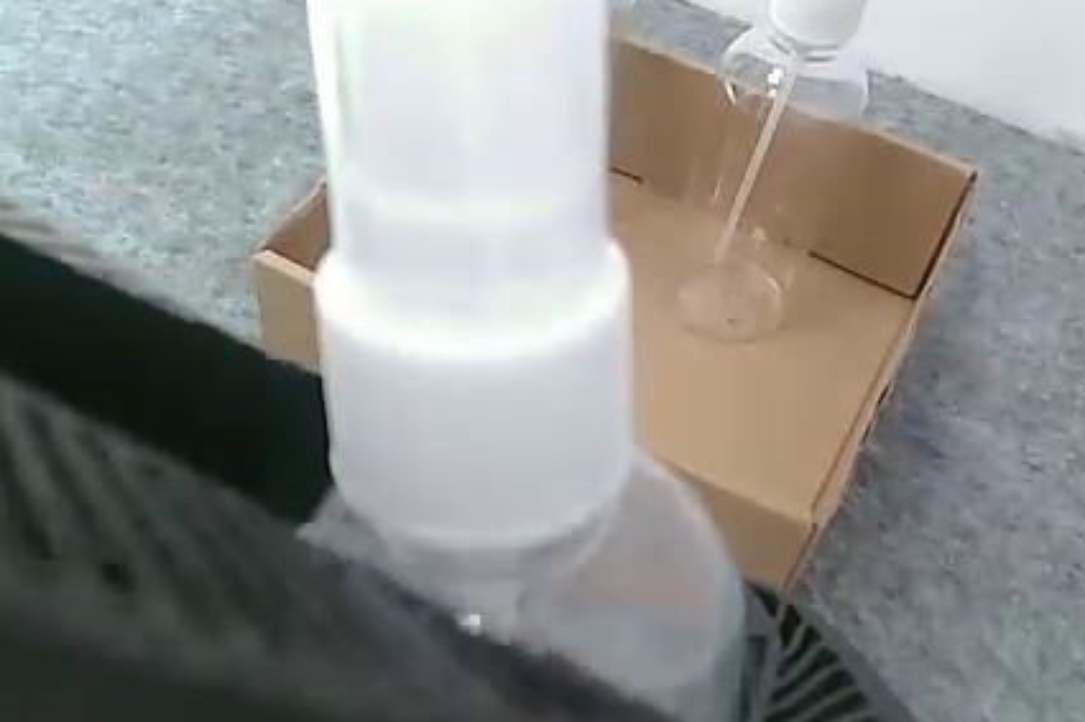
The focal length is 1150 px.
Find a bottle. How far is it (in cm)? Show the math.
Pixel: (792, 77)
Opposite edges: (726, 86), (860, 119)
Size in pixels = sqrt((860 - 726)^2 + (119 - 86)^2) = 138 px
Actual size: about 4.2 cm
Distance = focal length * actual size / size in pixels = 1150 * 4.2 / 138 = 35.0 cm
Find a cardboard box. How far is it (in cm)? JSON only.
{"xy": [762, 422], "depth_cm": 32.8}
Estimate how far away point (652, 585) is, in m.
0.106
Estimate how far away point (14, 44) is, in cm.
42.1
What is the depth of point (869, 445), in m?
0.326
